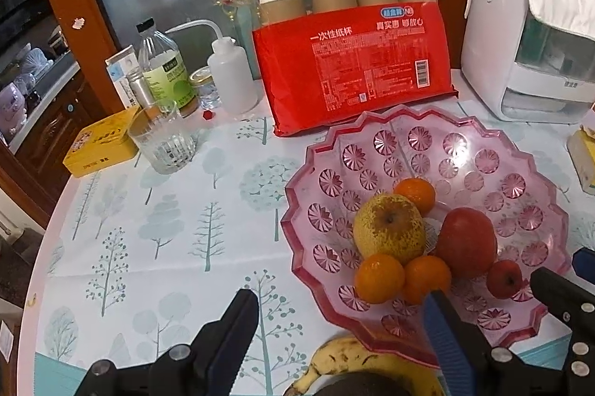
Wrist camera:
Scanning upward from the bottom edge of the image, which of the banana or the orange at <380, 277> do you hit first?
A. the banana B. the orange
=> A. the banana
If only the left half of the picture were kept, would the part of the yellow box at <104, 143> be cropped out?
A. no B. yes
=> A. no
